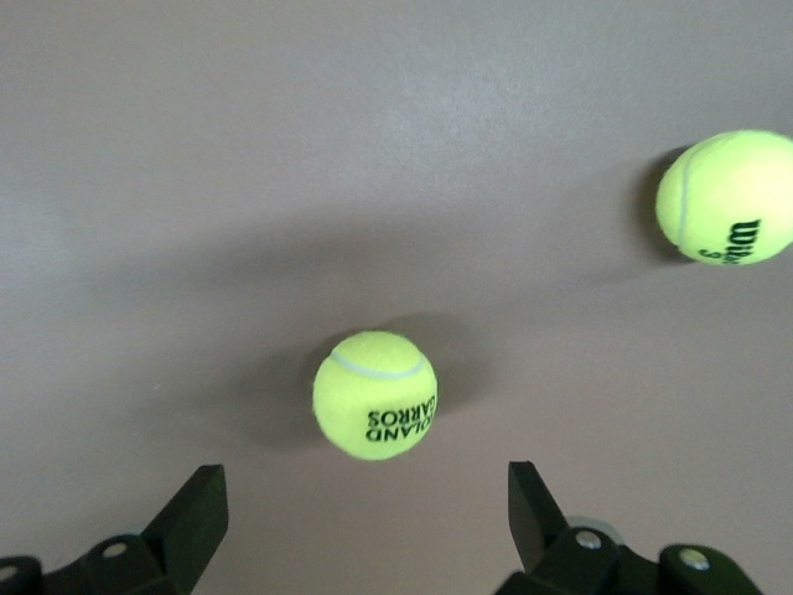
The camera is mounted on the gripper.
Depth of the ball from the viewer? (in cm) No need to be exact.
=> Around 24 centimetres
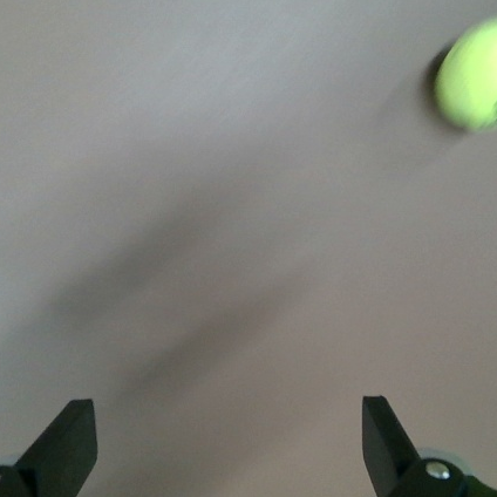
Depth of the loose tennis ball from the viewer? (in cm) No need to be exact.
=> Around 29 centimetres
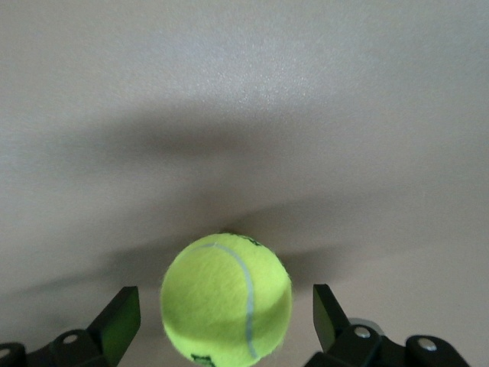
Depth of the yellow-green tennis ball at <226, 298> from the viewer? (in cm) No need to be exact.
=> Around 13 centimetres
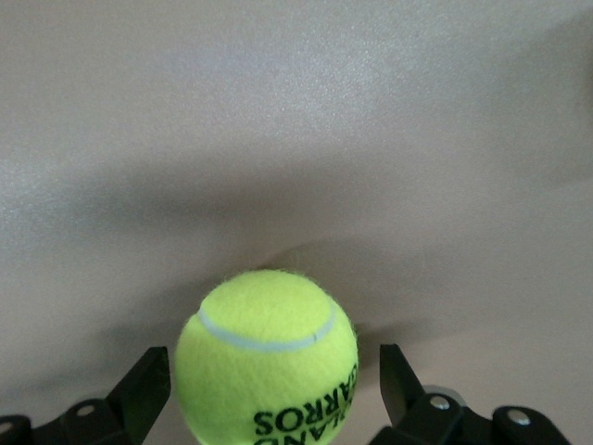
Depth of the yellow tennis ball at <267, 354> from the viewer? (in cm) No need to be exact.
=> Around 11 centimetres
